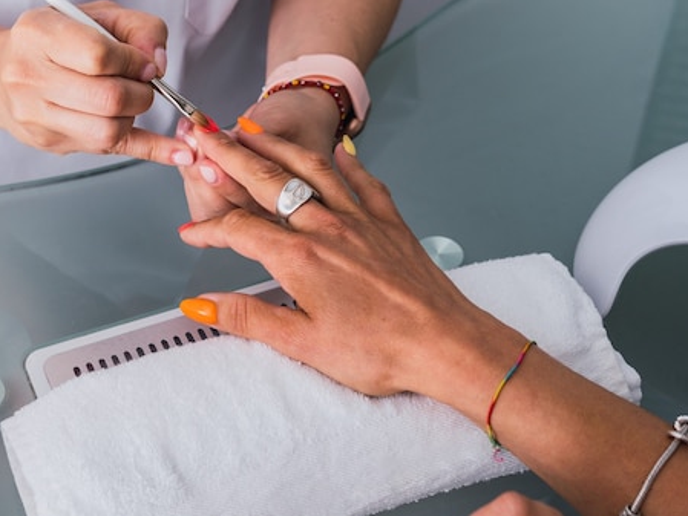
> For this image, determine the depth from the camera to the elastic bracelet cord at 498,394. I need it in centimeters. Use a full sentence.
The elastic bracelet cord at 498,394 is at a depth of 77.5 centimeters.
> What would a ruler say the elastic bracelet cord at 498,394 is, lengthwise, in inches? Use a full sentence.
The longest side of the elastic bracelet cord at 498,394 is approximately 2.4 inches.
